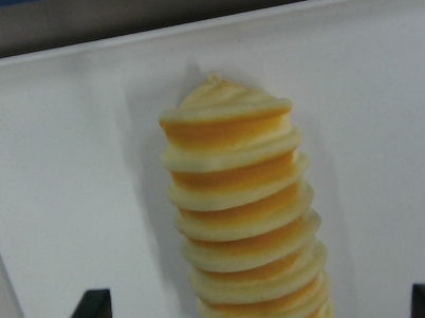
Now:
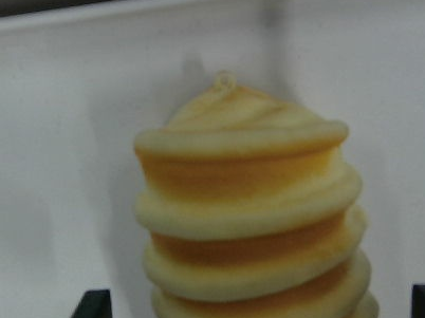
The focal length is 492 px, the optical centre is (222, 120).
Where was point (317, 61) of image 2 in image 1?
[272, 63]
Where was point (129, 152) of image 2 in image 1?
[155, 125]
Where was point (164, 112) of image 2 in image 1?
[175, 100]
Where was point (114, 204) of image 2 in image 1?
[144, 164]
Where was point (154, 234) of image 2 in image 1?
[175, 173]
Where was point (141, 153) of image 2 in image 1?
[164, 123]
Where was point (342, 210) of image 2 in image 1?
[290, 151]
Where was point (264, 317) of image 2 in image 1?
[246, 219]
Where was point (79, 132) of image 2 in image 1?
[120, 116]
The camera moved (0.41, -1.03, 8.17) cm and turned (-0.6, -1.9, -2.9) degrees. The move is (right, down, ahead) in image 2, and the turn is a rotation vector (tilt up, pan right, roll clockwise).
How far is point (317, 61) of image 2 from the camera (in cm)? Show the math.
Match in image 1: (272, 63)
Lens distortion: small
Corrected for the turn = (272, 63) rotated by (0.6, 1.9, 2.9) degrees = (292, 61)
Disparity in x = 292 − 317 = -25 px
Pixels from centre = 292 − 222 = 70 px
Depth = (focal length × move right − pixels from centre × move ahead) / disparity = (492 × 0.41 − 70 × 8.17) / (-25) = (201.72 − 571.9) / (-25) = -370.18 / (-25) = 14.8 cm
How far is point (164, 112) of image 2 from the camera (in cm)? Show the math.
Match in image 1: (175, 100)
Lens distortion: small
Corrected for the turn = (175, 100) rotated by (0.6, 1.9, 2.9) degrees = (193, 93)
Disparity in x = 193 − 164 = 29 px
Pixels from centre = 193 − 222 = -29 px
Depth = (focal length × move right − pixels from centre × move ahead) / disparity = (492 × 0.41 − (-29) × 8.17) / 29 = (201.72 − (-236.93)) / 29 = 438.65 / 29 = 15.1 cm
